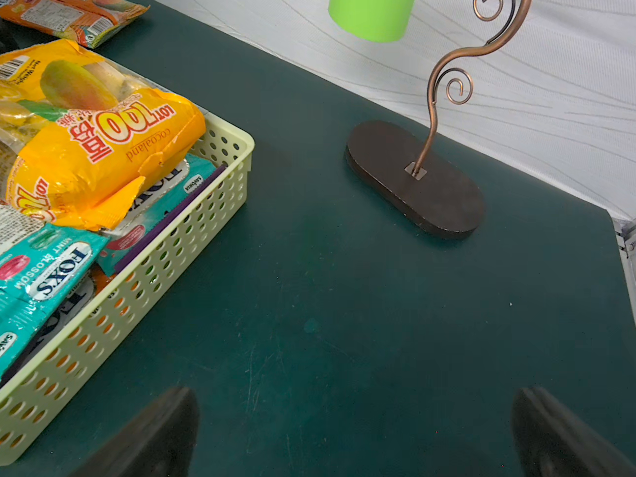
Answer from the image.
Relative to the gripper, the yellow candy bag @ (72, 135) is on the left.
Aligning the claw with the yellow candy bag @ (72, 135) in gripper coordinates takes 207 mm left and 30 mm up.
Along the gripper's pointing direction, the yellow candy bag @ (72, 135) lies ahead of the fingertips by 178 mm.
